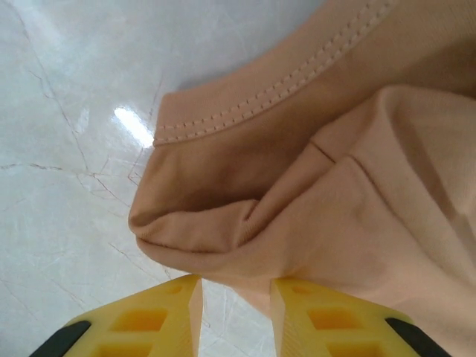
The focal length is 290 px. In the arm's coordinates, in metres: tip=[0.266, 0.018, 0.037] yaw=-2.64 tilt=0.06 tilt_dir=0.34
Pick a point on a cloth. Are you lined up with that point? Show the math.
Cloth: pixel (223, 230)
Where the gripper would land: (236, 289)
Gap right in the image ≈ -0.004 m
Gap up in the image ≈ 0.019 m
Image right, in the arm's axes = (cos(yaw), sin(yaw)) = (cos(-2.64), sin(-2.64)) = (-0.877, -0.481)
Image up, in the arm's axes = (-sin(yaw), cos(yaw)) = (0.481, -0.877)
Move = gap right × image right + gap up × image up = -0.004 × (-0.877, -0.481) + 0.019 × (0.481, -0.877) = (0.013, -0.015) m
New position = tip + move = (0.266, 0.018) + (0.013, -0.015) = (0.279, 0.003) m
Length of the move = √(0.013² + (-0.015)²) = 0.01985 m
Lined up (within 0.02 m)? 0.01985 < 0.02, so yes
